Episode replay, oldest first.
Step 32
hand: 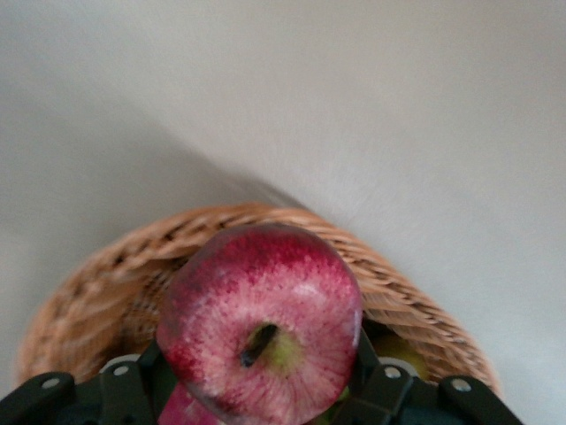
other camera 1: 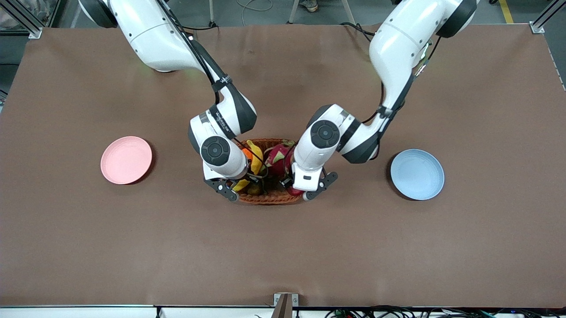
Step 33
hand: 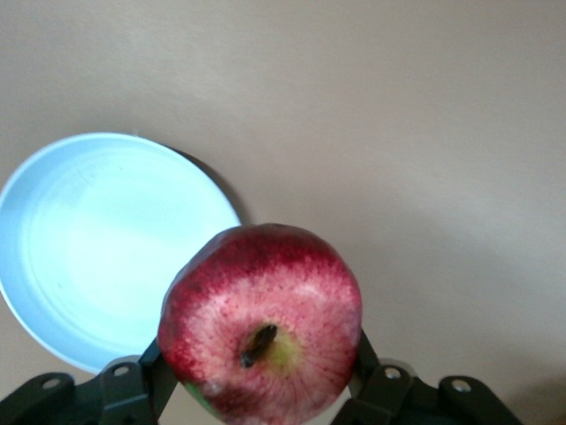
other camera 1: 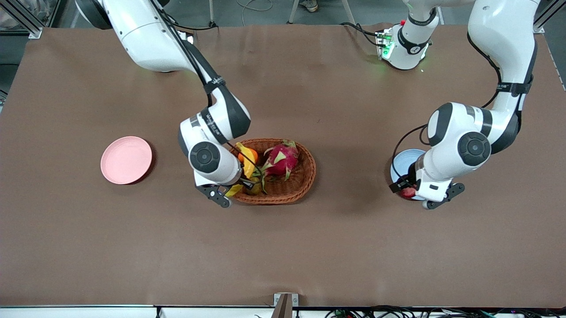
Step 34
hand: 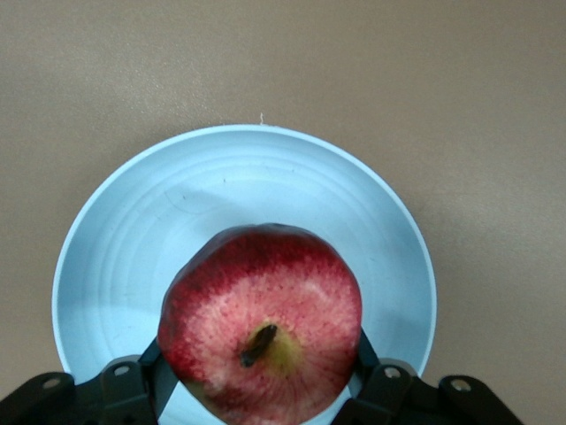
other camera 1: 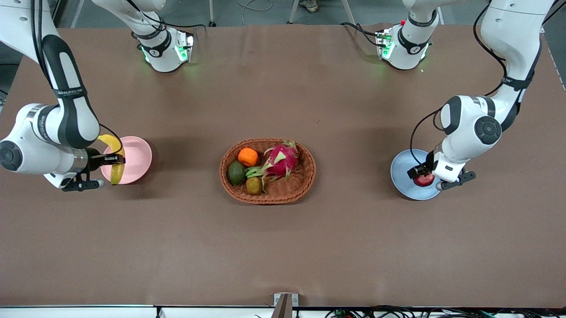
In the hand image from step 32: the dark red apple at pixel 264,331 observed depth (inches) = 4.4
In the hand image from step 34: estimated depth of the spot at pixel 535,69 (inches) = 7.5
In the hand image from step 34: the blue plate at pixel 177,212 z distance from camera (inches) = 7.2
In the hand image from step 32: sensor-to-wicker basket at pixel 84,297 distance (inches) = 6.7
